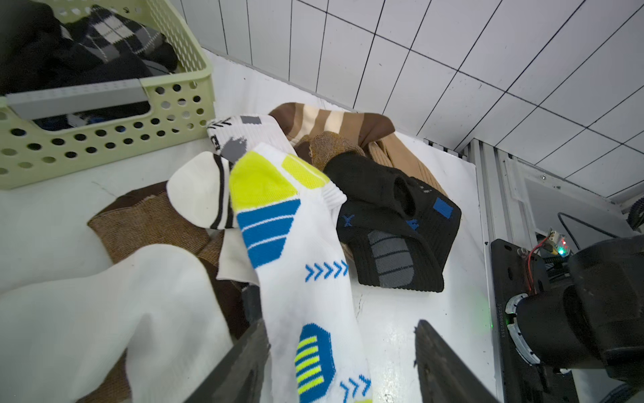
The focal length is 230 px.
(1) What planar nudge makes the fingers point straight at the white sock @ (x=235, y=133)?
Solution: left: 10.0 cm and up: 4.2 cm
(2) Advance the TCP 10 cm along its approach direction: would it remain short of the white sock @ (x=235, y=133)? (Y/N)
Solution: Y
